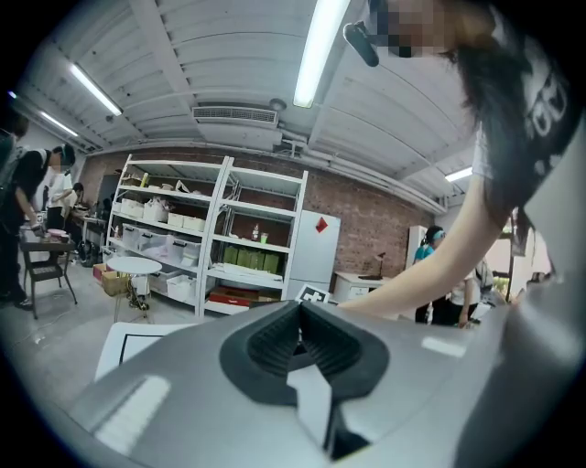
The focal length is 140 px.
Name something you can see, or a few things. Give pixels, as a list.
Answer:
- small round table (134, 268)

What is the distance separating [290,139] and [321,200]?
113.8 cm

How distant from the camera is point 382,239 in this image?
2504 mm

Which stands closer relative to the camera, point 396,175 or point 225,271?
point 225,271

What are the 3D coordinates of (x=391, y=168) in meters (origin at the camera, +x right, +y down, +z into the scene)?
(1.938, -1.328, 2.318)

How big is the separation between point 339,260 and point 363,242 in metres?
0.609

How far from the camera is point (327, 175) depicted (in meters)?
2.403

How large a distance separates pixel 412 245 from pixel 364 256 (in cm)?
121.1

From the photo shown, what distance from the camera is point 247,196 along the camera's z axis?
212.5cm

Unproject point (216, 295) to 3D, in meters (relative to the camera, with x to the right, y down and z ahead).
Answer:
(-0.999, 0.783, 1.519)

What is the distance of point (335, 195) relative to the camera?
2.401 m

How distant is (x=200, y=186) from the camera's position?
6.666ft

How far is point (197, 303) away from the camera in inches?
52.08

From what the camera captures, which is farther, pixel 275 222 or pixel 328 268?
pixel 275 222

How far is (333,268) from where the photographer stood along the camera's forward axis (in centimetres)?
233.1

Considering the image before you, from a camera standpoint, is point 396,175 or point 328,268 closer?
point 328,268

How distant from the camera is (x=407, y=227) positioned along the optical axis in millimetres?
2636

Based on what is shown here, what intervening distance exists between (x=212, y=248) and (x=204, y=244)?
1.689ft
